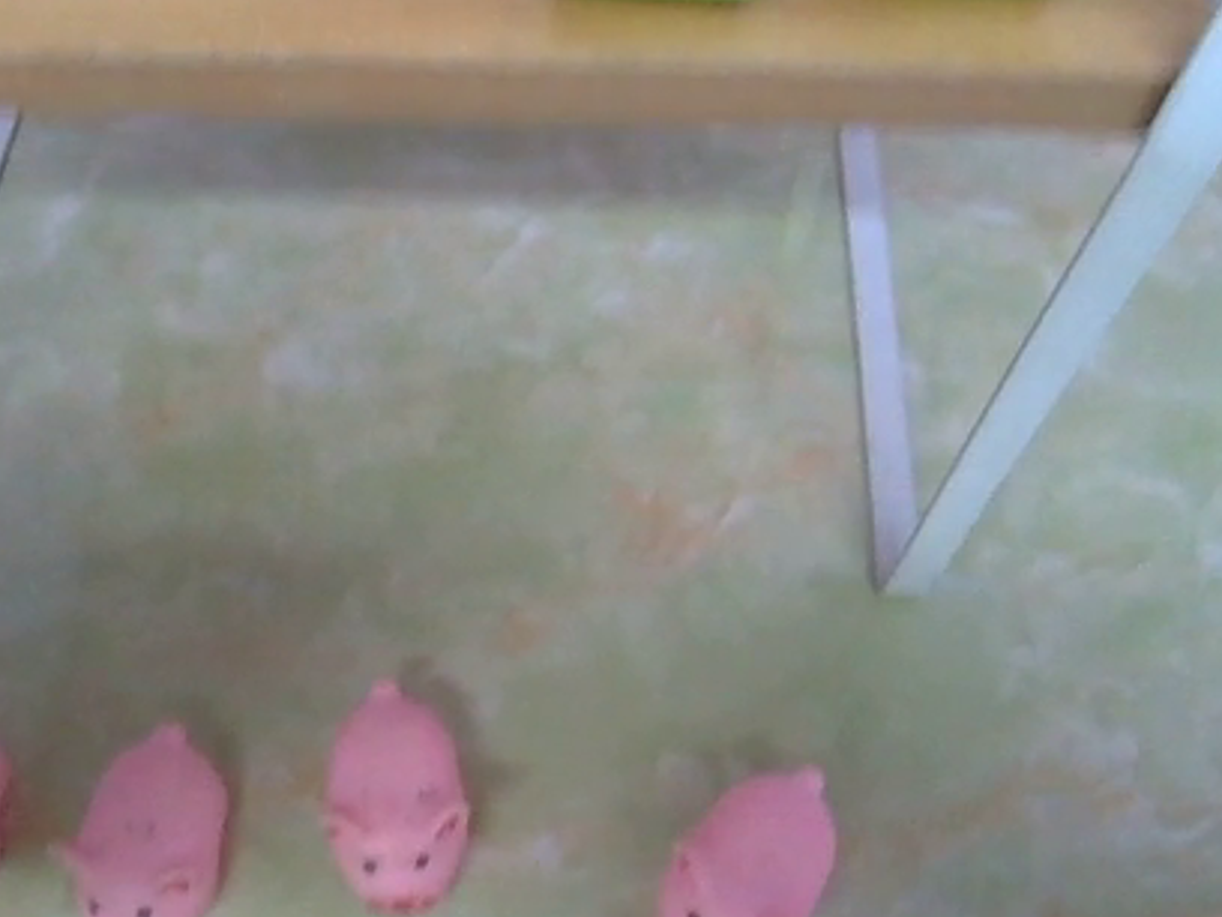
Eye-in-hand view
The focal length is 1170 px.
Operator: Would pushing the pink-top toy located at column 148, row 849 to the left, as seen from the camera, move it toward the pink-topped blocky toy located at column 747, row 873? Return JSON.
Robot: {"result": "no"}
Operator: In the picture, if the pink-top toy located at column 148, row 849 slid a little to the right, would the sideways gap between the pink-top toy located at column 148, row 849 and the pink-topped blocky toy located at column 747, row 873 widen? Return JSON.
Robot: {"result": "no"}
